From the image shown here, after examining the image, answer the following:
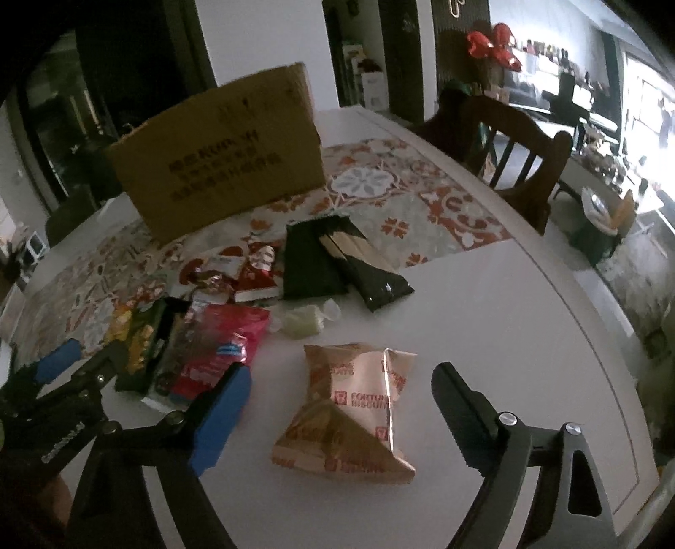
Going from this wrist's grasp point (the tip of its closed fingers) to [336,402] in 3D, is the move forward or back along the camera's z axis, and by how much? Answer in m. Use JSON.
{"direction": "back", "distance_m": 0.021}

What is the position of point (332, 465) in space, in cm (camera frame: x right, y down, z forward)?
(-0.4, 8.0, 10.0)

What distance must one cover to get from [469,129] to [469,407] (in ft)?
1.976

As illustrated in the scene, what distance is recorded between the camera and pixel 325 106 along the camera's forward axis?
1.160 m

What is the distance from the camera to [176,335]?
17.2 centimetres

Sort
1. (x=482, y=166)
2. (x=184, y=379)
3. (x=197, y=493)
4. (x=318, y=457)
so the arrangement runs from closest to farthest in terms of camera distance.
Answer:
(x=197, y=493), (x=318, y=457), (x=184, y=379), (x=482, y=166)

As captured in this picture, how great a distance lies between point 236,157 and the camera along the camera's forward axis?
0.755 ft

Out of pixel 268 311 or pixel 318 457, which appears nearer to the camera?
pixel 318 457

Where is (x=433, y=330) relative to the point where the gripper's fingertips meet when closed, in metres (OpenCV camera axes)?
(0.059, -0.011, 0.035)

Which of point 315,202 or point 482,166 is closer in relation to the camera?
point 315,202

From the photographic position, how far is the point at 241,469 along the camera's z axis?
12.1 cm

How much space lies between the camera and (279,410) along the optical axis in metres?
0.144

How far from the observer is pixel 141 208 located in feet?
0.748

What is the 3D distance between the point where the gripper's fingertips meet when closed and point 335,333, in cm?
4.5

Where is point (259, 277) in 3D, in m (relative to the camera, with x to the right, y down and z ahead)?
(-0.064, -0.010, 0.194)

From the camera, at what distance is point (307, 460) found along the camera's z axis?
10.2 cm

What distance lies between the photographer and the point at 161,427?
60 millimetres

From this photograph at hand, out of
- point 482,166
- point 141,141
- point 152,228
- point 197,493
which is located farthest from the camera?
point 482,166

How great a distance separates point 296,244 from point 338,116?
0.461m

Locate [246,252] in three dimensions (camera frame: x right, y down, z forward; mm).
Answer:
(-92, -37, 238)

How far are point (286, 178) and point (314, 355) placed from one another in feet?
0.696

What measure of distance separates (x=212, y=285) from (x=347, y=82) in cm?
387.4

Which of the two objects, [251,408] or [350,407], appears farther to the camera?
[251,408]

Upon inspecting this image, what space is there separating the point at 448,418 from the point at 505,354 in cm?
8.7

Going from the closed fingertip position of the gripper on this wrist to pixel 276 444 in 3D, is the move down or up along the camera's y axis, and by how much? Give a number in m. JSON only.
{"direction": "down", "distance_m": 0.037}

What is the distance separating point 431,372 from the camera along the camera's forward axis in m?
0.147

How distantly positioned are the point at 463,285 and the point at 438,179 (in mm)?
162
